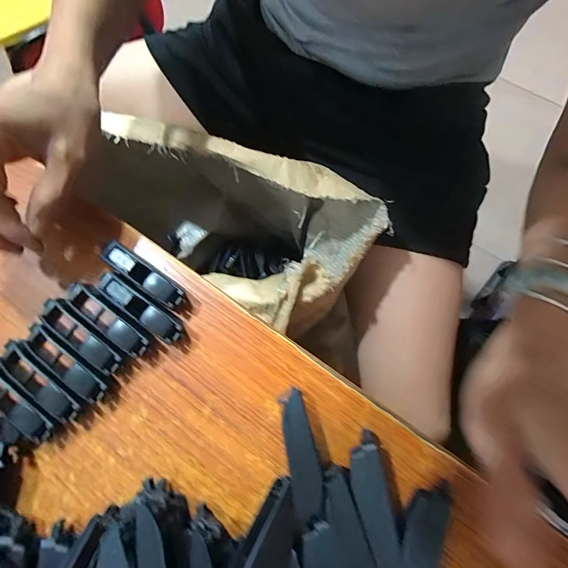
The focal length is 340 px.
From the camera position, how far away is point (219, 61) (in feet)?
1.310

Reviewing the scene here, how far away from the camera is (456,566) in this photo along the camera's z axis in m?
0.187

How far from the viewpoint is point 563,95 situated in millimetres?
419

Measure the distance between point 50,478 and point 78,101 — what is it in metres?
0.236

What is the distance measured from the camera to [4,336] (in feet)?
0.757

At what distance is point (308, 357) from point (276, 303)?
0.279 ft

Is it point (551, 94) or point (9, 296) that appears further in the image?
point (551, 94)

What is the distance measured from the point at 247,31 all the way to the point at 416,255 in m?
0.305

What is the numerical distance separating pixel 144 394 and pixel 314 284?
16.0 cm

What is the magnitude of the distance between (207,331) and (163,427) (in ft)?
0.214

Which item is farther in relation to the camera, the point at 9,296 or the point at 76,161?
the point at 9,296

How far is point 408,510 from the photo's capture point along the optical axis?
7.63 inches

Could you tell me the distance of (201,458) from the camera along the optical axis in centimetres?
20.8

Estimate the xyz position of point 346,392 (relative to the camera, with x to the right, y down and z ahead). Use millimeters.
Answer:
(40, 68, 213)

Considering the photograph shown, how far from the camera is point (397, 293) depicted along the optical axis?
34.6 cm

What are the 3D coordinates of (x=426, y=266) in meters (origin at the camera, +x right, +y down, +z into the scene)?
(0.145, -0.017, 0.343)

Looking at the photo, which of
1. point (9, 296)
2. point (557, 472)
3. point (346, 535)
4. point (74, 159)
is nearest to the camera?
point (557, 472)

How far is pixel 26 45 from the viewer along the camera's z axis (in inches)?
22.19

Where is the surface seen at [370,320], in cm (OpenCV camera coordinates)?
(9.2, 3.9, 36.0)

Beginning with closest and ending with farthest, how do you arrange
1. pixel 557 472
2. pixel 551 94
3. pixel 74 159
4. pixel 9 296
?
pixel 557 472 → pixel 74 159 → pixel 9 296 → pixel 551 94

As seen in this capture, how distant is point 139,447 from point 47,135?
0.196 metres

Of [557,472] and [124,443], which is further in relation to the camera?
[124,443]

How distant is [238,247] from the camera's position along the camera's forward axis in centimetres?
56.6
